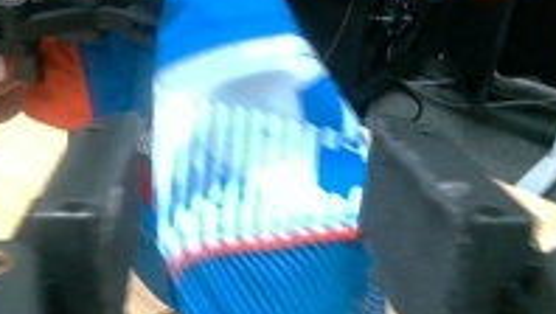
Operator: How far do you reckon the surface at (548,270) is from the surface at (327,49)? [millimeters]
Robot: 1744
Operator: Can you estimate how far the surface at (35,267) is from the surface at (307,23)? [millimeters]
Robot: 1765
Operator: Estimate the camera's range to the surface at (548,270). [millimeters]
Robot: 71
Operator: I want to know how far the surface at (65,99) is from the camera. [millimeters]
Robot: 210
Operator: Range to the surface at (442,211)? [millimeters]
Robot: 76
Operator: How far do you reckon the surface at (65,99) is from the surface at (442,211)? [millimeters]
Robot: 166
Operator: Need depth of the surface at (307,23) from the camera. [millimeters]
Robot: 1782
